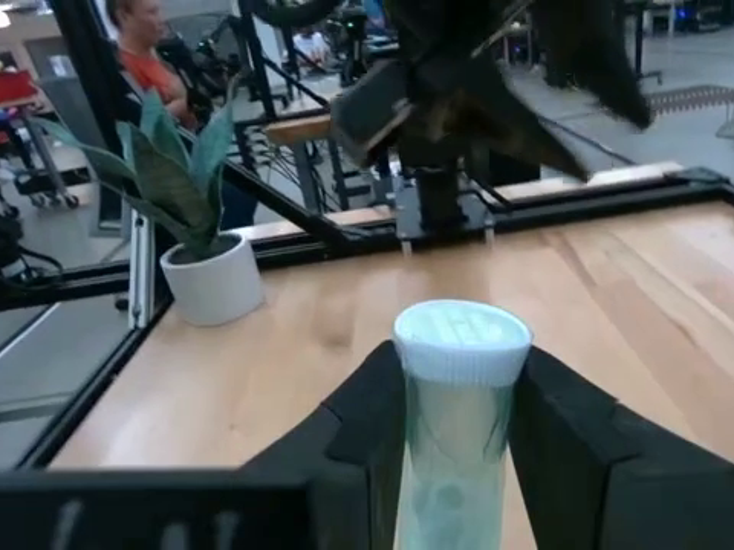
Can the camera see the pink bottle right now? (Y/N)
N
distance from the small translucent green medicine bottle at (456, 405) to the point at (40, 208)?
Around 5362 mm, point to point.
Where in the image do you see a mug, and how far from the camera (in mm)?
The camera can't see the mug from here.
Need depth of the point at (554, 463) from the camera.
Looks like 72 mm.
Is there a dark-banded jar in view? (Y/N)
N
